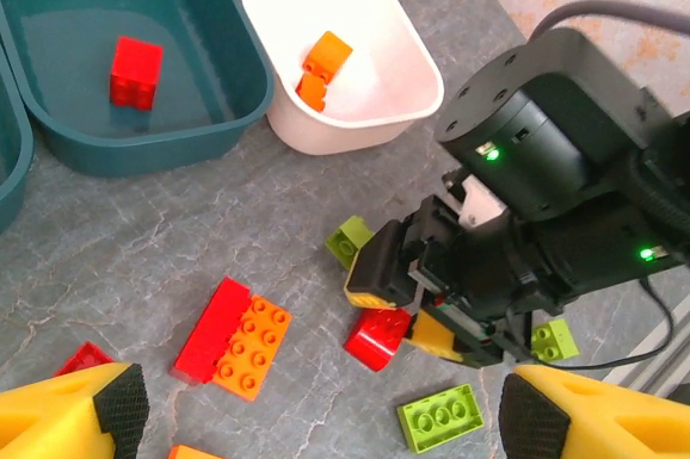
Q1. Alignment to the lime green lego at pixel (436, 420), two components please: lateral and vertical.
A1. 0.081 metres right, 0.208 metres down.

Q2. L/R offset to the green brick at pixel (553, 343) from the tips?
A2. 0.192 metres right.

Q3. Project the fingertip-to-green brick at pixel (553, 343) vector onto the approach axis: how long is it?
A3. ~0.237 metres.

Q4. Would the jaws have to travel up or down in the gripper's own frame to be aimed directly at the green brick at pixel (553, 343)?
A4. Down.

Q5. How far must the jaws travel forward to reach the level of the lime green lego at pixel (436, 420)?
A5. ~0.170 metres.

